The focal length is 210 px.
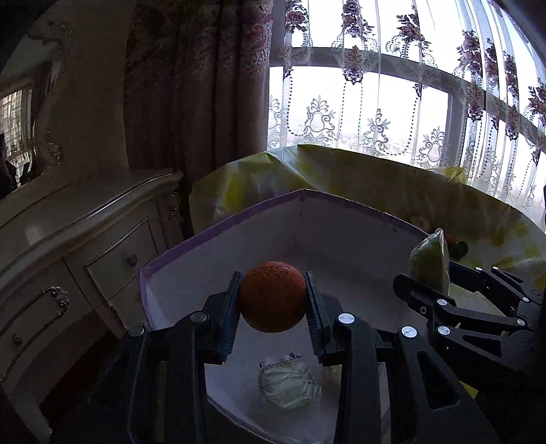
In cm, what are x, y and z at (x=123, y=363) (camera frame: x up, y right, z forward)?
(-4.7, -5.1, 4.6)

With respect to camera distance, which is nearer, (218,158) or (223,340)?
(223,340)

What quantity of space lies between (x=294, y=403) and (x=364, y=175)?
1.754 ft

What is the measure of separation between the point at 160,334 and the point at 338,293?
0.968 feet

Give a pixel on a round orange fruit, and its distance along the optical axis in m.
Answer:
(272, 296), 0.095 m

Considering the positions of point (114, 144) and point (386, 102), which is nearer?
point (386, 102)

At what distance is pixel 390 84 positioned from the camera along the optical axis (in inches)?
17.24

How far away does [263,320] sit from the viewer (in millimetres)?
94

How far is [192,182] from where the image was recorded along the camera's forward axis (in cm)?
51.6

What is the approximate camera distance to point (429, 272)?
11.9 cm

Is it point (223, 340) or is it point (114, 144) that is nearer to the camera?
point (223, 340)

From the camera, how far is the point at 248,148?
0.480 metres

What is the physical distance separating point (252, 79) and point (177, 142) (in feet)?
0.912

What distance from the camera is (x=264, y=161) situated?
36.3cm

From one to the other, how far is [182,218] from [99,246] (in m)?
0.272

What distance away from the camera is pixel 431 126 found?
19.51 inches

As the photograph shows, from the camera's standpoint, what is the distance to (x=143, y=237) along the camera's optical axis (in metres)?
0.452

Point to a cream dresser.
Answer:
(68, 239)

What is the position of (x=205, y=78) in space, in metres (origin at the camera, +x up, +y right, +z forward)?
(0.354, -0.165, 0.391)
